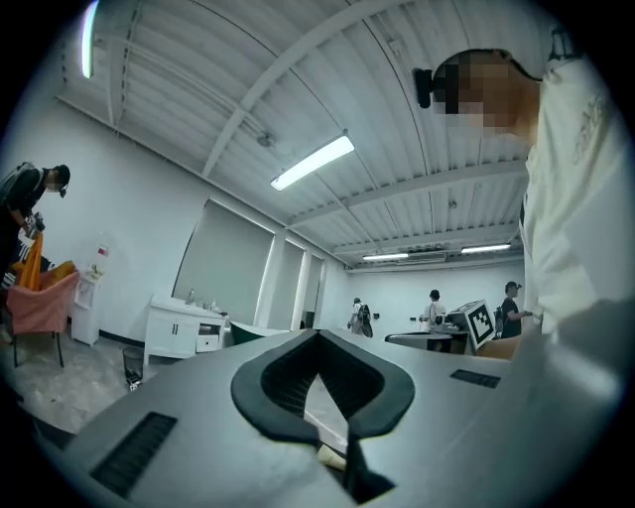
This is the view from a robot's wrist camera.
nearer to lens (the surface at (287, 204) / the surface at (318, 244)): the surface at (287, 204)
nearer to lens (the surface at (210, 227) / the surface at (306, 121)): the surface at (306, 121)
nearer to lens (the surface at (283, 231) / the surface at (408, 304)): the surface at (283, 231)
